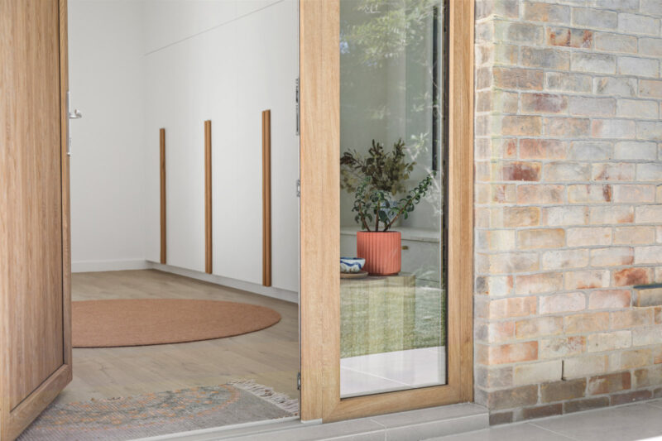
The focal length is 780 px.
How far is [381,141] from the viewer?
9.57 ft

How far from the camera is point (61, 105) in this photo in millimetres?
3154

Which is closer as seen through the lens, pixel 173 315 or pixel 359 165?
pixel 359 165

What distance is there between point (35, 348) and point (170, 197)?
4712 mm

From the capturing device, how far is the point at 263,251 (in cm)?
595

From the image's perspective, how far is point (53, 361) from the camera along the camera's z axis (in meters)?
3.08

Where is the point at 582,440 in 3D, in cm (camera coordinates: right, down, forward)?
(89, 78, 278)

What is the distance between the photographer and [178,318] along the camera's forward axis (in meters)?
5.16

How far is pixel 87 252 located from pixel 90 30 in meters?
2.22

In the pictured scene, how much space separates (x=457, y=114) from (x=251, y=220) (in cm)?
332

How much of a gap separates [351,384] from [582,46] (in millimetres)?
1611

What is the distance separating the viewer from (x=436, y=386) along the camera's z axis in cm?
304

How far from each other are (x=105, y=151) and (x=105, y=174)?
226mm

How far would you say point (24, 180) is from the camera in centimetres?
272

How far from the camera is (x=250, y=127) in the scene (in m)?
6.09

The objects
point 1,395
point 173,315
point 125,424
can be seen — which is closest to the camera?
point 1,395

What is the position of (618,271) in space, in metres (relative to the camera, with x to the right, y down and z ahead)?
(1.19, 0.21, 3.24)

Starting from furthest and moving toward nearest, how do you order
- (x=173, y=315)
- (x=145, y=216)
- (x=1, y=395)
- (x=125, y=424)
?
1. (x=145, y=216)
2. (x=173, y=315)
3. (x=125, y=424)
4. (x=1, y=395)

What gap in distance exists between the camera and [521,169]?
3000 mm

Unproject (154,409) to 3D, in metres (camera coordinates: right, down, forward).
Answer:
(-0.69, 0.74, 3.05)

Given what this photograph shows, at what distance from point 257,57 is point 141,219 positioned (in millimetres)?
2817
